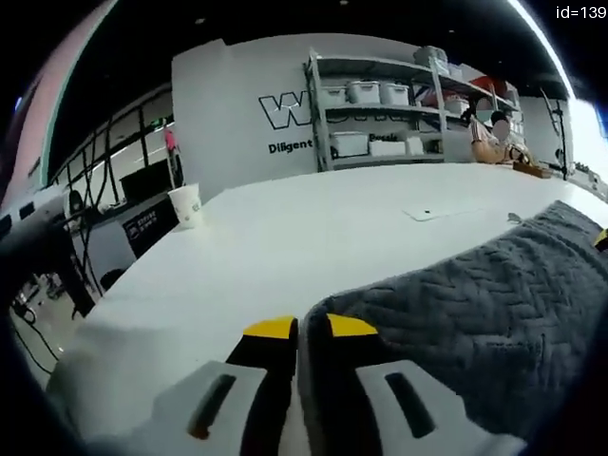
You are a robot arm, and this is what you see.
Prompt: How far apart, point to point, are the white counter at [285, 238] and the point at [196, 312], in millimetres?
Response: Approx. 146 mm.

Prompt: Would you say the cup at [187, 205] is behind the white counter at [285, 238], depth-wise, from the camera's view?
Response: Yep.

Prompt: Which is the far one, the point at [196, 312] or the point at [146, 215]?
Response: The point at [146, 215].

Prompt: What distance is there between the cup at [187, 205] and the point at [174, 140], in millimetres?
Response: Approx. 2189 mm.

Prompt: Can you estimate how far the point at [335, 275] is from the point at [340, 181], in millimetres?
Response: Approx. 436 mm.

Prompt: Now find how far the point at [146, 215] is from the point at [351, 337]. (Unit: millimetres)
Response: Approx. 2266 mm.

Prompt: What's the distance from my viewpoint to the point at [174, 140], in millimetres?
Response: Approx. 1795 mm.

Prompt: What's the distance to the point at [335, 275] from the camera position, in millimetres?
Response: Approx. 174 mm.

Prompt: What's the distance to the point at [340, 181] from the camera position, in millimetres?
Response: Approx. 567 mm.

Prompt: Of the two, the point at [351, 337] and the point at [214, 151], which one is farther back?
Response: The point at [214, 151].

